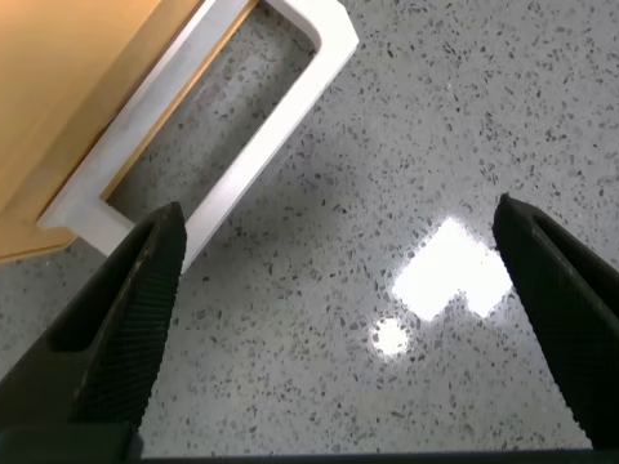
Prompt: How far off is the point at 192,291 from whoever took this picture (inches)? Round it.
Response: 9 inches.

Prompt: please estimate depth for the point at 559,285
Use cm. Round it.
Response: 9 centimeters.

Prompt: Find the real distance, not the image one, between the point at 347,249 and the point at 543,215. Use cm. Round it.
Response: 13 centimeters.

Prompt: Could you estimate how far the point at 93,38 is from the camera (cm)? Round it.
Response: 14 centimeters.

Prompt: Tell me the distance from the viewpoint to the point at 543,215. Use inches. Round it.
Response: 4 inches.

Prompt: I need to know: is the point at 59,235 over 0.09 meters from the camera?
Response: Yes.

